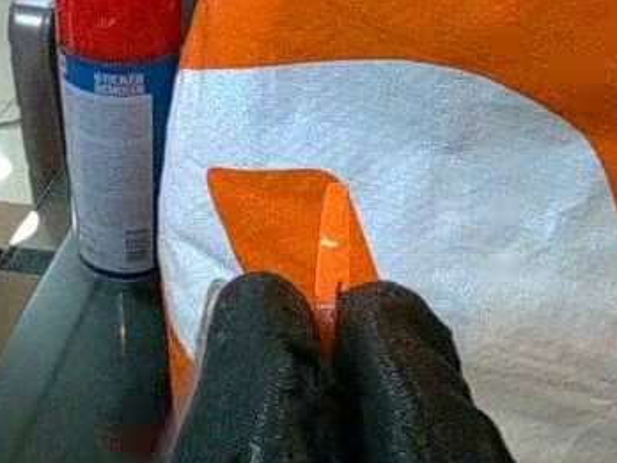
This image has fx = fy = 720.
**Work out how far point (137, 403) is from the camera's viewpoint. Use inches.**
~14.2 in.

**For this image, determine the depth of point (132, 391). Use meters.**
~0.365 m.

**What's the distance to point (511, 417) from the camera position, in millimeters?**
~230 mm.

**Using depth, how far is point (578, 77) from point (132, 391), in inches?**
~10.8 in.

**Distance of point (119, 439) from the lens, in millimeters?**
~342 mm.

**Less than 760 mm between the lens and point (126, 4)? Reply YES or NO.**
YES.

